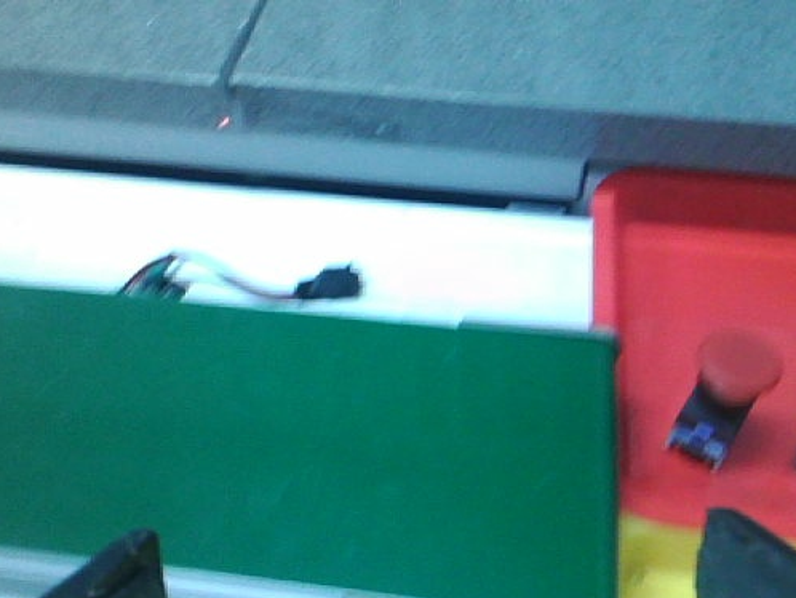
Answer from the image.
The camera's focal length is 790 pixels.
I'm curious how wide the red button located at <739, 363> is. Measure in mm.
Answer: 36
How far away does the red button located at <739, 363> sit from the point where this was shot? Measure in mm.
Answer: 370
